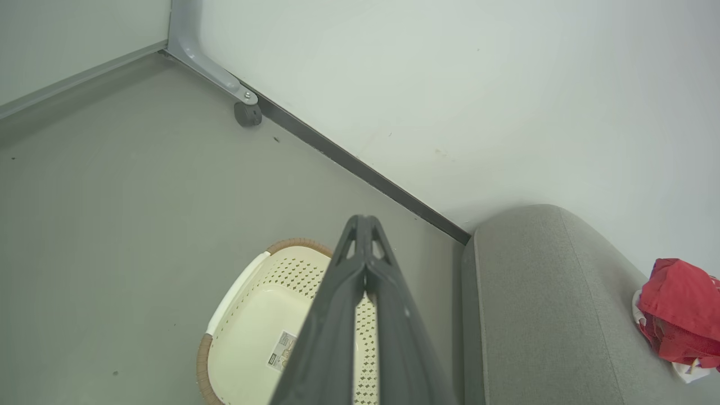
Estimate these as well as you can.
Checking the basket @ (x=247, y=315) against the point at (x=276, y=166), the farther from the camera turns out to be the point at (x=276, y=166).
The camera is separated from the floor @ (x=112, y=197) by 44.1 cm.
The Euclidean distance from the basket @ (x=247, y=315) to the point at (x=239, y=121) measures 46.2 cm.
In terms of distance to the camera, between the point at (x=239, y=121) and the point at (x=410, y=19) the larger belongs to the point at (x=239, y=121).
The picture puts the point at (x=651, y=106) at a depth of 50.9 cm.
